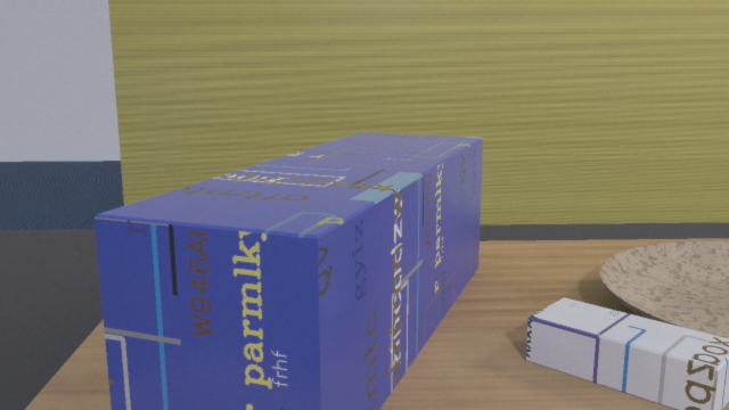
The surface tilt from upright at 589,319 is 90 deg.
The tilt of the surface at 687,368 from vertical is 1 deg.
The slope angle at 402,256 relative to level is 90 deg.
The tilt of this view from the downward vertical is 77 deg.
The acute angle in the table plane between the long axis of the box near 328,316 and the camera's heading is 20 deg.
